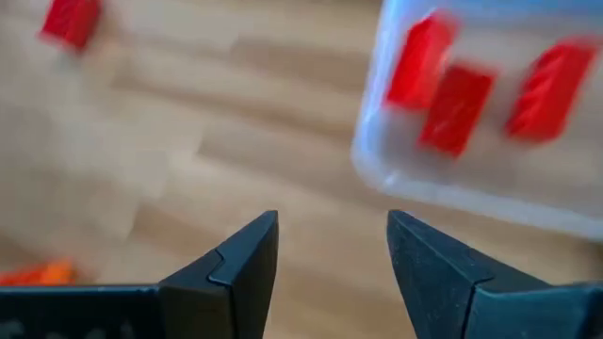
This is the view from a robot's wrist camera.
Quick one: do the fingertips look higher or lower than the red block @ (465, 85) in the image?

In the image, the fingertips appear lower than the red block @ (465, 85).

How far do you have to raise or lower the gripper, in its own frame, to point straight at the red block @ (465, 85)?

The up/down offset of the red block @ (465, 85) from the tool axis, in the gripper frame, is 1.4 in up.

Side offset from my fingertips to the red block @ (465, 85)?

For the fingers to line up with the red block @ (465, 85), the hand should shift 3.9 in right.

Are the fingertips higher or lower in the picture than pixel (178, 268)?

In the picture, the fingertips appear higher than pixel (178, 268).

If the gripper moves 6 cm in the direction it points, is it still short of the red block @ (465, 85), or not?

yep

